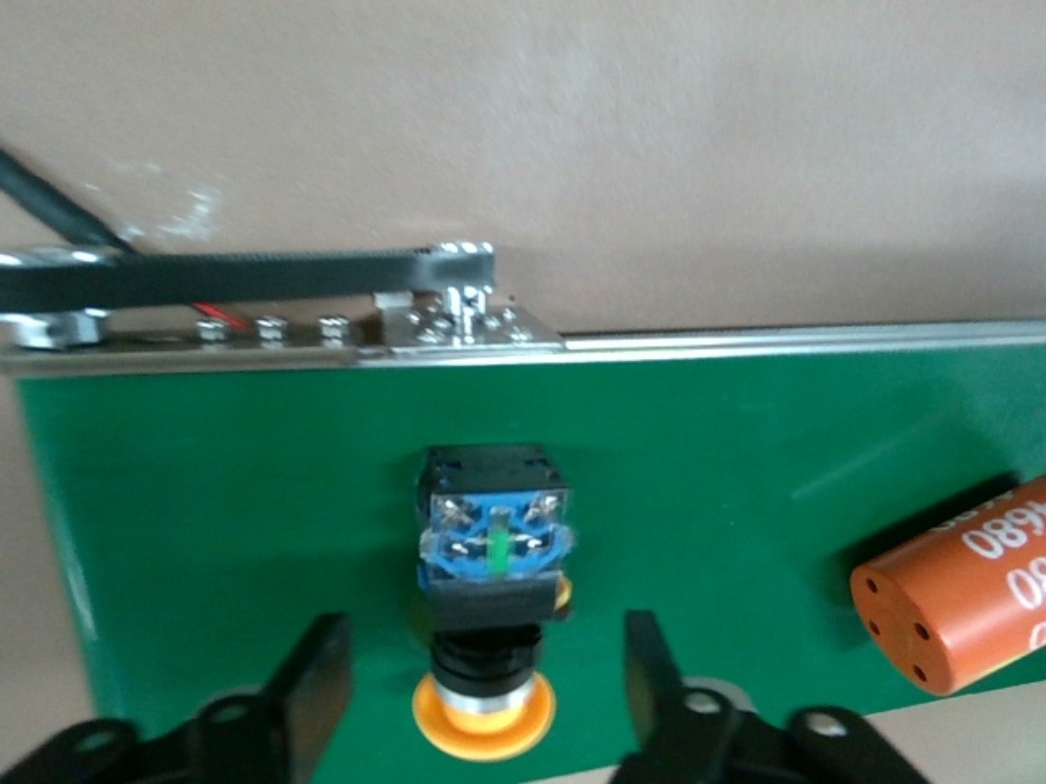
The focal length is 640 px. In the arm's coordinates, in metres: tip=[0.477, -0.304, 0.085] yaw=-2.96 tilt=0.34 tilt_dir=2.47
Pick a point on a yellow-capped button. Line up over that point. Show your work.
Yellow-capped button: at (491, 556)
Spot straight below the gripper: (487, 634)
Error right in the image ~ 0.002 m
Error up in the image ~ 0.024 m
Image right, in the arm's axes = (cos(yaw), sin(yaw)) = (cos(-2.96), sin(-2.96)) = (-0.984, -0.181)
Image up, in the arm's axes = (-sin(yaw), cos(yaw)) = (0.181, -0.984)
Move = error right * image right + error up * image up = 0.002 * (-0.984, -0.181) + 0.024 * (0.181, -0.984) = (0.002, -0.024) m
New position = tip + move = (0.477, -0.304) + (0.002, -0.024) = (0.479, -0.328) m
Distance to move = sqrt(0.002**2 + (-0.024)**2) = 0.024 m
Already lined up (within 0.02 m)? 0.024 >= 0.02, so no
